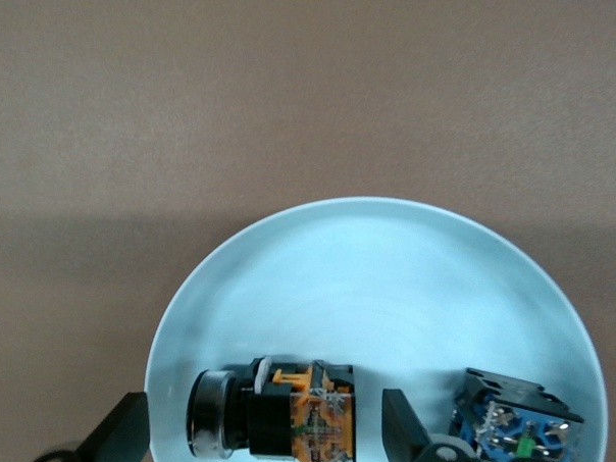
In tool coordinates, the vertical delta from the gripper's pointing axis to the light blue plate at pixel (372,254) is 0.06 m up.
Relative to my fingers, the light blue plate at pixel (372,254) is on my right.
The lateral offset of the blue-topped switch at pixel (518,429) from the gripper fingertips is 0.09 m right.
